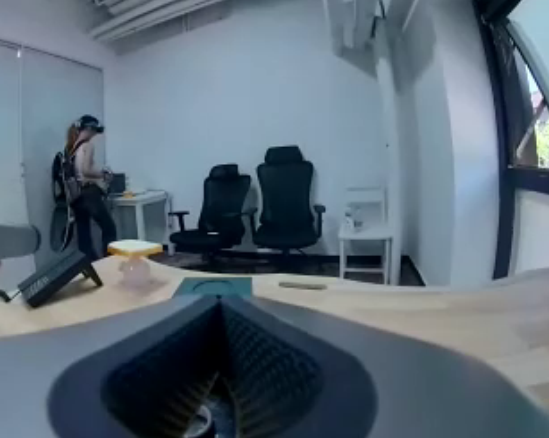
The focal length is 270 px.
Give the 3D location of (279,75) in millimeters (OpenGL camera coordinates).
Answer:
(90, 1397, -2435)

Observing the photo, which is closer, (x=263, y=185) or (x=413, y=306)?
(x=413, y=306)

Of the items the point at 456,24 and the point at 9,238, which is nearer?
the point at 9,238

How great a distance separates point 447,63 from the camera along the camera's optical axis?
1174 mm

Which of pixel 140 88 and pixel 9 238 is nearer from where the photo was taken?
pixel 9 238

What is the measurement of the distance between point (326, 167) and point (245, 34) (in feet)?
5.328

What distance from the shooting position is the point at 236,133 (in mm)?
2639

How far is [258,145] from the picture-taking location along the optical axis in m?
2.628

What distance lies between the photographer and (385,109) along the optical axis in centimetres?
191.1

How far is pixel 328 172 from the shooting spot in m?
2.557

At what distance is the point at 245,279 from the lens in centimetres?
58.3

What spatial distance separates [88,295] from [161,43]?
315.8cm

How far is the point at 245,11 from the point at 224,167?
172.6 centimetres

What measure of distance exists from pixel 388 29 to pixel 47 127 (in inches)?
133.59

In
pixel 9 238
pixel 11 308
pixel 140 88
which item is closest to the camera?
pixel 9 238

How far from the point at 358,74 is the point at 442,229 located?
1.595 meters

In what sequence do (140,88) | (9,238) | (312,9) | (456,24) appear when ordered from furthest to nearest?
1. (140,88)
2. (312,9)
3. (456,24)
4. (9,238)

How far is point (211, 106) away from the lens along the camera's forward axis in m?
2.629

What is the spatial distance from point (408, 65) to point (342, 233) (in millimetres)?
1444

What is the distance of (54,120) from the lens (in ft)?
7.057

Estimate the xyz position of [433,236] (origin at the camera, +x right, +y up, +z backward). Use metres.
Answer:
(1.070, -0.148, -1.775)

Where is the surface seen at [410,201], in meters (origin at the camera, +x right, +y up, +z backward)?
(1.189, 0.124, -2.319)

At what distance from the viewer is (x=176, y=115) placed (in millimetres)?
2729
